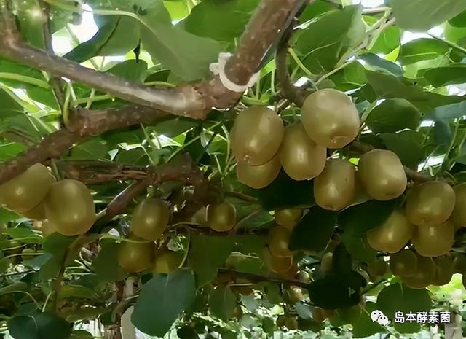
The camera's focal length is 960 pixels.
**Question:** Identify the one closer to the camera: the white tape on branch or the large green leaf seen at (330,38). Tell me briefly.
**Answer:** That would be the white tape on branch.

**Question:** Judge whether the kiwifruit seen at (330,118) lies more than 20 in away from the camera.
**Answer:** yes

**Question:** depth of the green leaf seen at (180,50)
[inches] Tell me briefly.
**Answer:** About 38.7 in from the camera.

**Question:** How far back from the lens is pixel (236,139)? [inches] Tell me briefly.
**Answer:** Close to 40.5 in.

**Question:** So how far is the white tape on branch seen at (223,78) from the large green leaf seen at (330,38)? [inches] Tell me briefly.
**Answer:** Best guess: 9.3 in.

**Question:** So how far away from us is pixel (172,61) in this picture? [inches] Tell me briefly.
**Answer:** About 39.4 in from the camera.

